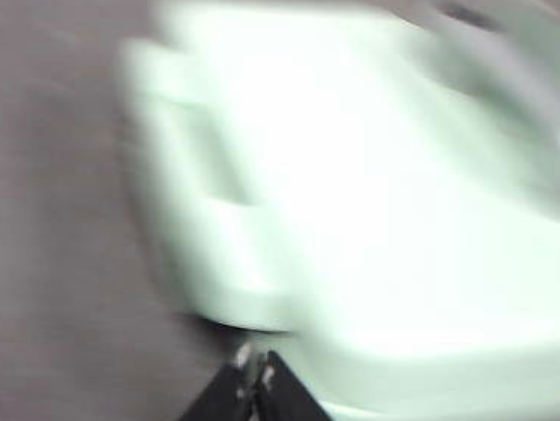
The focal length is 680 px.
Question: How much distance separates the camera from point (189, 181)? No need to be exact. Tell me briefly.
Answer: 301 mm or so.

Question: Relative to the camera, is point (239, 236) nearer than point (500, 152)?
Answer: yes

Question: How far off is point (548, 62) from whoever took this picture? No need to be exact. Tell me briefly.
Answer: 378 mm from the camera.

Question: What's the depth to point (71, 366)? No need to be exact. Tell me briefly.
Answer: About 291 mm.

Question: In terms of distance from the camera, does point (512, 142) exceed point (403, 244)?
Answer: yes

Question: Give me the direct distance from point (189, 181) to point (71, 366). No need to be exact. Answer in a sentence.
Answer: I'd say 95 mm.

